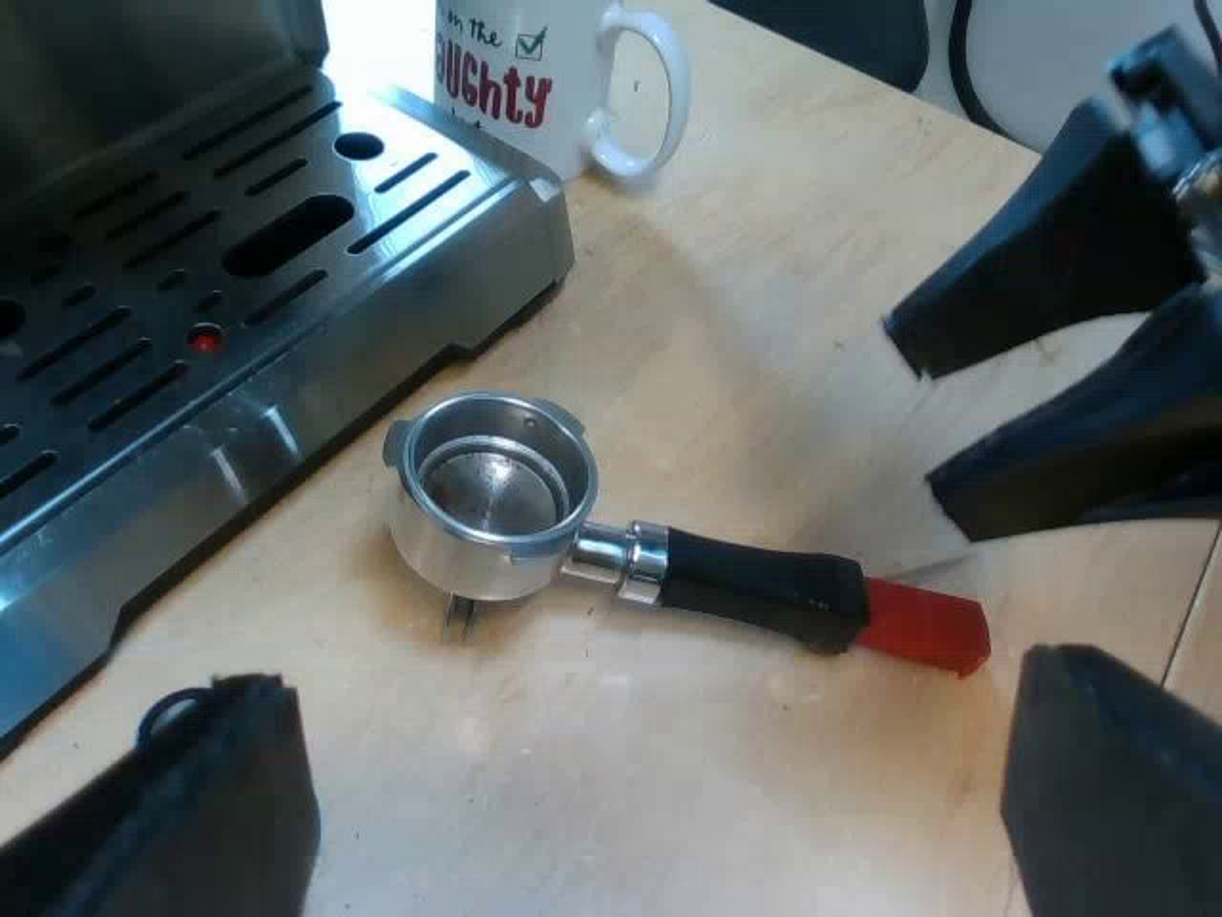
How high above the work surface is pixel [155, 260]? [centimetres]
It's 5.6 cm up.
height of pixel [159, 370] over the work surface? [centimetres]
Its height is 5.6 cm.
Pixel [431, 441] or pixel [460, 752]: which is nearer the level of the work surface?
It's pixel [460, 752].
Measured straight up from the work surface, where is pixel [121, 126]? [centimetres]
Its height is 6.4 cm.
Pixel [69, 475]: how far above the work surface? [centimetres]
Its height is 5.7 cm.
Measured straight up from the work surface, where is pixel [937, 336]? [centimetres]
It's 13.4 cm up.
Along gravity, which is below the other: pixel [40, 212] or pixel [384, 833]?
It's pixel [384, 833].
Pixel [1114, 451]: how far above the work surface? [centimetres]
Its height is 16.4 cm.
